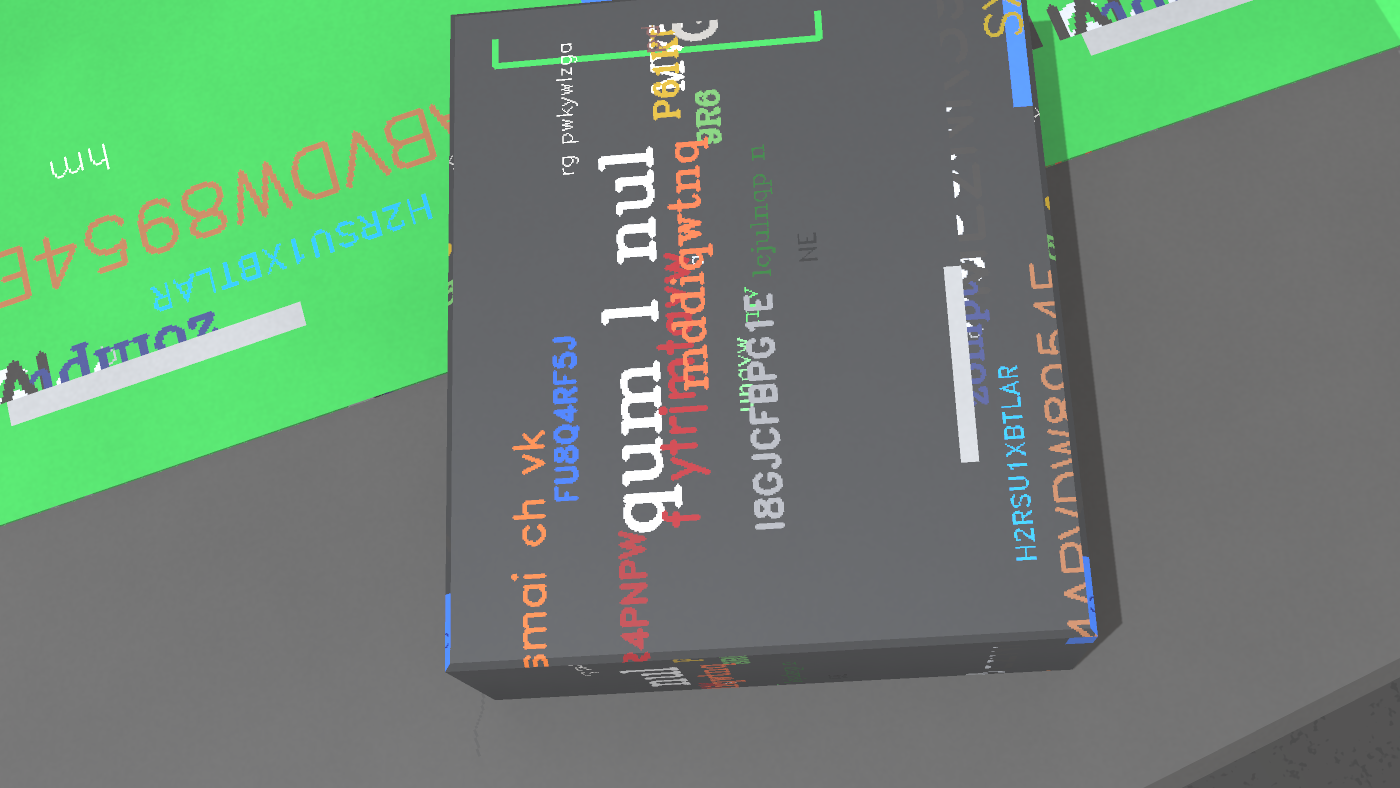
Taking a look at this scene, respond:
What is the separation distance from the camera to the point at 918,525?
183 millimetres

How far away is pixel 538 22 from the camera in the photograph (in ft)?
0.679

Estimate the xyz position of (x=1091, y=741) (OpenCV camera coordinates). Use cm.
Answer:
(4.7, 4.2, 20.0)

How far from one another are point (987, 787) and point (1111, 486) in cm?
4.1

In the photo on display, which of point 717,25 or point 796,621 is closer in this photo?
point 796,621

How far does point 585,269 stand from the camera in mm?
196

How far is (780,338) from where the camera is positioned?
191 millimetres

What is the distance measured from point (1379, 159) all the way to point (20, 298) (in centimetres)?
18.7

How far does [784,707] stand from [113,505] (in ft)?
0.309

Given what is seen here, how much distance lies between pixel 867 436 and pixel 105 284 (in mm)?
114

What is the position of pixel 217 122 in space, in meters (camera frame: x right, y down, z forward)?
(-0.069, -0.039, 0.238)

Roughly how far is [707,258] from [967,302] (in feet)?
0.101

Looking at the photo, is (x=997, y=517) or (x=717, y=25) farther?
(x=717, y=25)

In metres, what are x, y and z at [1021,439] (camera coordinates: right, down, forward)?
(0.036, 0.005, 0.185)

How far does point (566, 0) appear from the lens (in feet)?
0.782

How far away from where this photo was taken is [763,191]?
0.197 m

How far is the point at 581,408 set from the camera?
191mm

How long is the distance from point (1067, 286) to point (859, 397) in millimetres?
45

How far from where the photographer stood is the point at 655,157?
20.0 cm

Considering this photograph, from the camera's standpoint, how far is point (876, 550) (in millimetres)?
182
